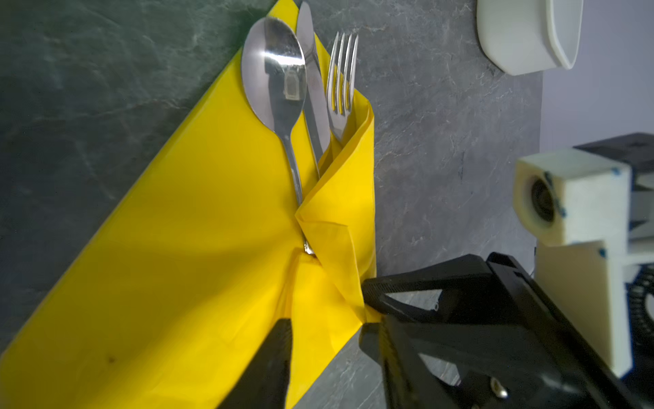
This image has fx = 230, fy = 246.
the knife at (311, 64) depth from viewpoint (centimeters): 13.2
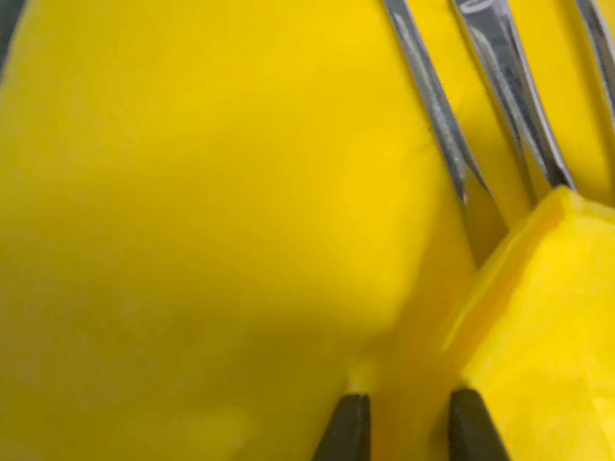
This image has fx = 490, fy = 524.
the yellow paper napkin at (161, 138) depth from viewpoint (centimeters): 9.2
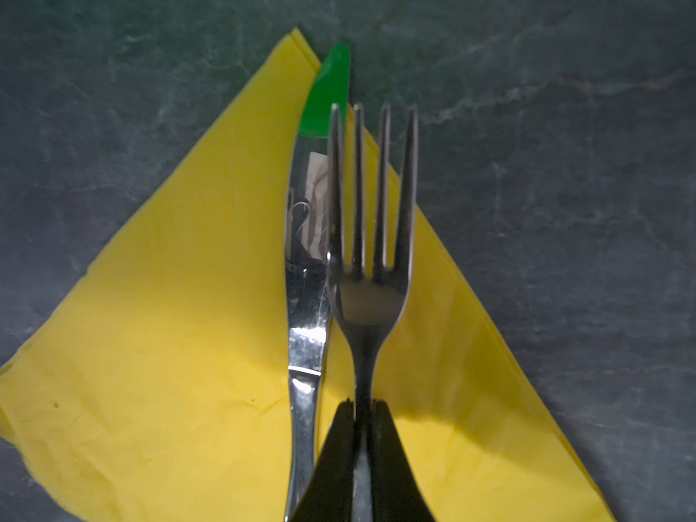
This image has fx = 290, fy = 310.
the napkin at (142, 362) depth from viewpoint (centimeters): 12.2
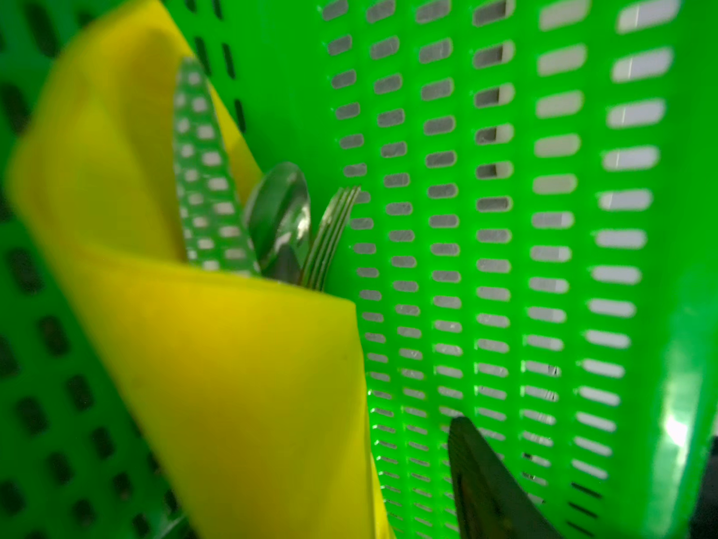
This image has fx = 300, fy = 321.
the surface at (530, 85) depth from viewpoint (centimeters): 6.4
